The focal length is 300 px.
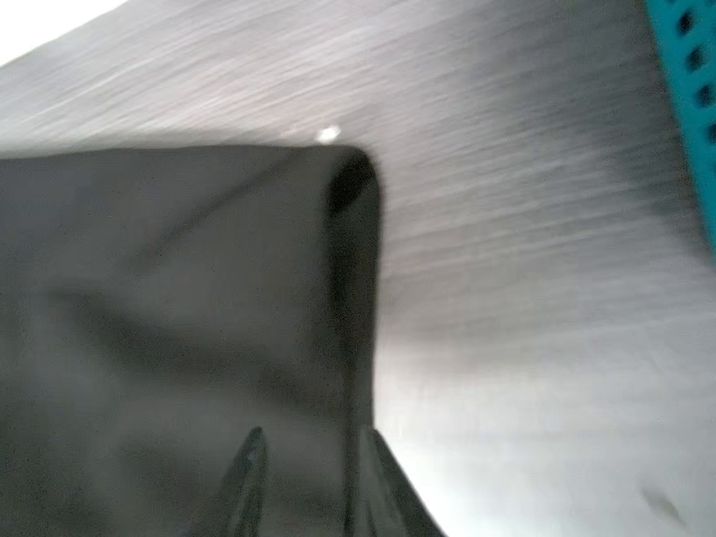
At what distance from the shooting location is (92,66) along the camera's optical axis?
0.164m

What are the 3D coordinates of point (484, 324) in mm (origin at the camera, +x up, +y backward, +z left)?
(-21, -129, -49)

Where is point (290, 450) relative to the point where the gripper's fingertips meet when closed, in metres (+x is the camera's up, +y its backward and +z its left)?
(-0.027, -0.042, 0.017)

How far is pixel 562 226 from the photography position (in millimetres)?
128

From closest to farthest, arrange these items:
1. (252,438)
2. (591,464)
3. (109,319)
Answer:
(252,438)
(591,464)
(109,319)

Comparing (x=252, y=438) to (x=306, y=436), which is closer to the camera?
(x=252, y=438)

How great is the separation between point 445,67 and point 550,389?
129 millimetres

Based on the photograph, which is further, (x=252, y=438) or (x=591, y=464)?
(x=591, y=464)

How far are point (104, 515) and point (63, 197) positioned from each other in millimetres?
170

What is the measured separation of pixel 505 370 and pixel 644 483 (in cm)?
5.4

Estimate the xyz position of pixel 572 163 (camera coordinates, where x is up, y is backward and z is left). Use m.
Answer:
(0.037, -0.128, -0.080)

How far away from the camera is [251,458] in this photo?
7.4 centimetres

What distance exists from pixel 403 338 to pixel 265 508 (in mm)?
98

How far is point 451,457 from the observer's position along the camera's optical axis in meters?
0.129

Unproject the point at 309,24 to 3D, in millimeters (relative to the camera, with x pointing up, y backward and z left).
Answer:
(111, -145, 25)

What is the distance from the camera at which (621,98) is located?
12.7 centimetres

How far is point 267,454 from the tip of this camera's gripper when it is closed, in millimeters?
58

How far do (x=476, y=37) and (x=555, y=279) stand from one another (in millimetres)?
98

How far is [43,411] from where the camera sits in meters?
0.146

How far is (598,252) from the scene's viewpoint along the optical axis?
0.126m

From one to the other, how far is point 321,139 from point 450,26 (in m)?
0.069

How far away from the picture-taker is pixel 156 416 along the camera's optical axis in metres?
0.134

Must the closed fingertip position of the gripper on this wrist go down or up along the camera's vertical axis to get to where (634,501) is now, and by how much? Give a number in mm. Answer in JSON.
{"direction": "down", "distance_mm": 26}

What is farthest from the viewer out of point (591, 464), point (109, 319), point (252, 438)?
point (109, 319)

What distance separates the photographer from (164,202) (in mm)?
151

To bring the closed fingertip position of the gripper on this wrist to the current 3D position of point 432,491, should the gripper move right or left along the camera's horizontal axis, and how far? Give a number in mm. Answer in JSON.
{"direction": "right", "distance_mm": 45}
